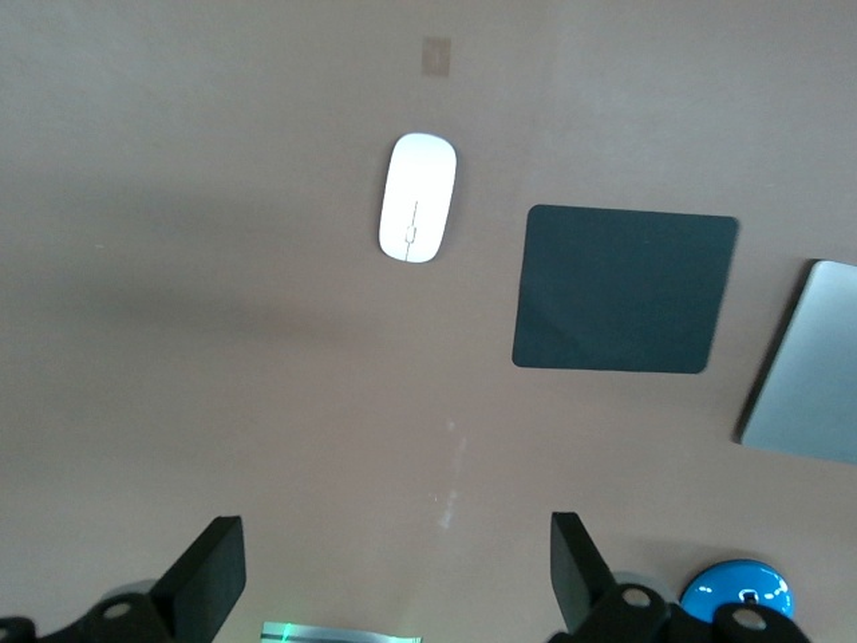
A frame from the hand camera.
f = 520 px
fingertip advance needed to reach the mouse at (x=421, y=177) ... 31 cm
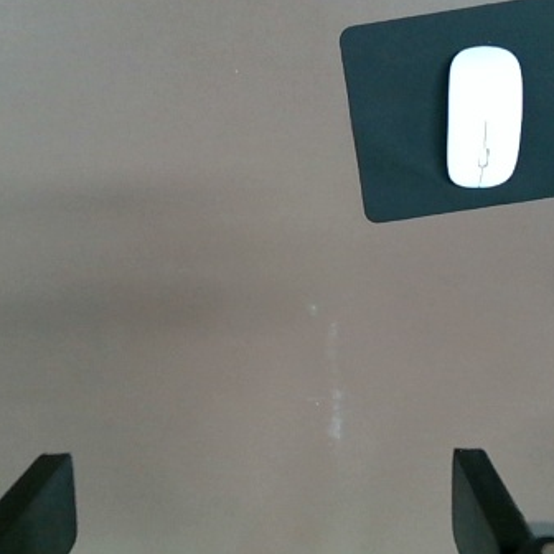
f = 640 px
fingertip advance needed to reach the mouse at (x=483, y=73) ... 35 cm
